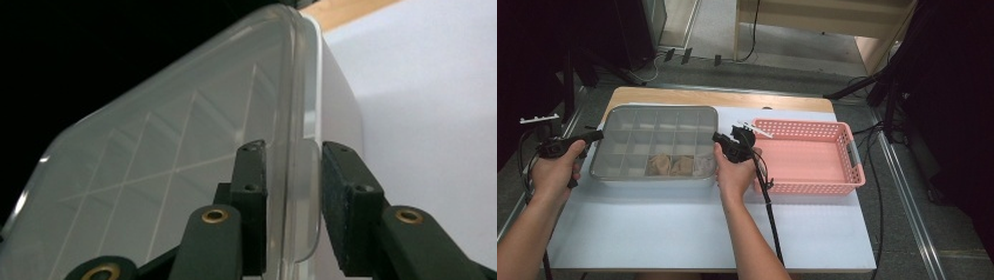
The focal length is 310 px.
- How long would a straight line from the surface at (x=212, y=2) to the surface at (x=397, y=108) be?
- ~121.6 centimetres.
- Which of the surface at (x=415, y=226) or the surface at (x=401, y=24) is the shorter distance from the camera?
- The surface at (x=415, y=226).
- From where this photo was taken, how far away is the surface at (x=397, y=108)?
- ~20.1 centimetres.
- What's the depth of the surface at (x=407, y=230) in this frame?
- ~6.4 centimetres.
